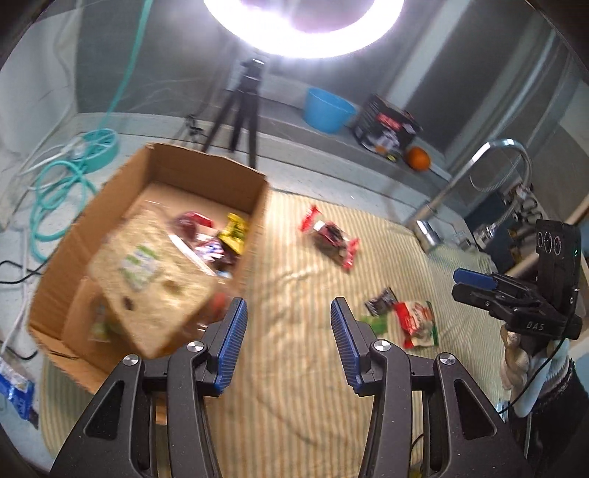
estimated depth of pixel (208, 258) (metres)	0.213
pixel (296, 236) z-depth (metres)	0.303
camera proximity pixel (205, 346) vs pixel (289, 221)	pixel (205, 346)
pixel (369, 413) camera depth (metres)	0.195
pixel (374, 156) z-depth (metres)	0.461
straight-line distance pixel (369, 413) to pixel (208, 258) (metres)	0.249
